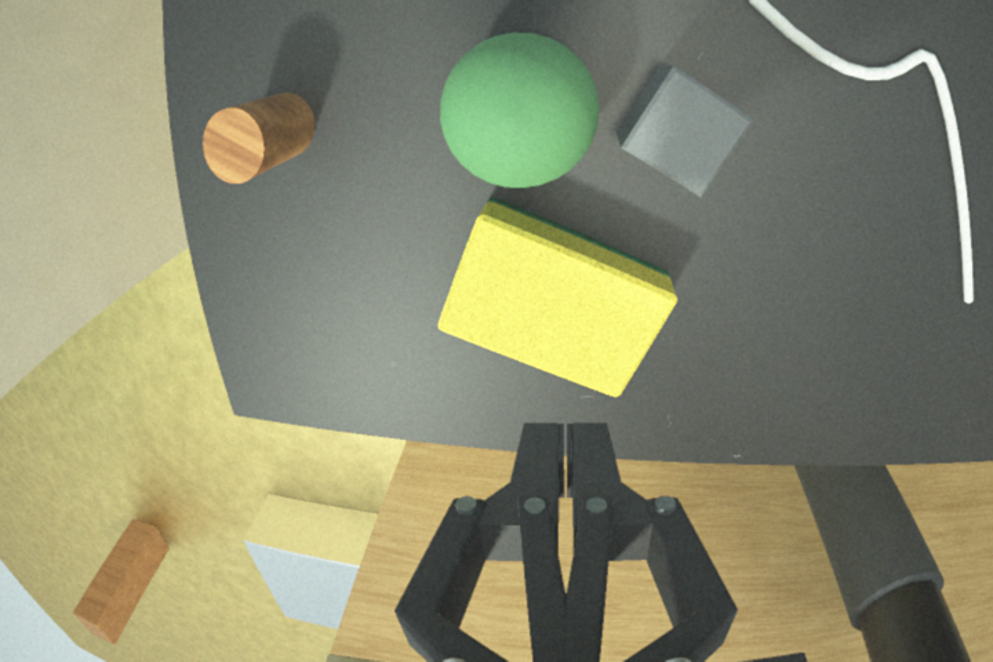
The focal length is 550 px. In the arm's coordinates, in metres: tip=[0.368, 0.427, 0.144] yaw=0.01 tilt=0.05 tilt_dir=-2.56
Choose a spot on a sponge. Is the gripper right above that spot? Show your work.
Sponge: at (556, 298)
Where the gripper would land: (573, 299)
Gap right in the picture ≈ -0.007 m
Gap up in the picture ≈ 0.001 m
Picture right, in the arm's axes = (cos(yaw), sin(yaw)) = (cos(0.01), sin(0.01)) = (1.000, 0.010)
Picture up, in the arm's axes = (-sin(yaw), cos(yaw)) = (-0.010, 1.000)
Move = gap right · picture right + gap up · picture up = -0.007 · (1.000, 0.010) + 0.001 · (-0.010, 1.000) = (-0.007, 0.001) m
Goal = tip + move = (0.368, 0.427) + (-0.007, 0.001) = (0.361, 0.428) m
Length of the move = √((-0.007)² + 0.001²) = 0.007 m
Lined up (within 0.02 m)? 0.007 < 0.02, so yes
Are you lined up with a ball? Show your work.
Ball: at (519, 109)
Where the gripper would land: (573, 299)
Gap right in the picture ≈ -0.016 m
Gap up in the picture ≈ 0.080 m
Picture right, in the arm's axes = (cos(yaw), sin(yaw)) = (cos(0.01), sin(0.01)) = (1.000, 0.010)
Picture up, in the arm's axes = (-sin(yaw), cos(yaw)) = (-0.010, 1.000)
Move = gap right · picture right + gap up · picture up = -0.016 · (1.000, 0.010) + 0.080 · (-0.010, 1.000) = (-0.017, 0.080) m
Goal = tip + move = (0.368, 0.427) + (-0.017, 0.080) = (0.351, 0.507) m
Length of the move = √((-0.017)² + 0.080²) = 0.082 m
Lined up (within 0.02 m)? 0.082 ≥ 0.02, so no
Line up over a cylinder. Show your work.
Cylinder: at (257, 135)
Where the gripper would land: (573, 299)
Gap right in the picture ≈ -0.117 m
Gap up in the picture ≈ 0.077 m
Picture right, in the arm's axes = (cos(yaw), sin(yaw)) = (cos(0.01), sin(0.01)) = (1.000, 0.010)
Picture up, in the arm's axes = (-sin(yaw), cos(yaw)) = (-0.010, 1.000)
Move = gap right · picture right + gap up · picture up = -0.117 · (1.000, 0.010) + 0.077 · (-0.010, 1.000) = (-0.118, 0.076) m
Goal = tip + move = (0.368, 0.427) + (-0.118, 0.076) = (0.250, 0.503) m
Length of the move = √((-0.118)² + 0.076²) = 0.140 m
Already lined up (within 0.02 m)? 0.140 ≥ 0.02, so no
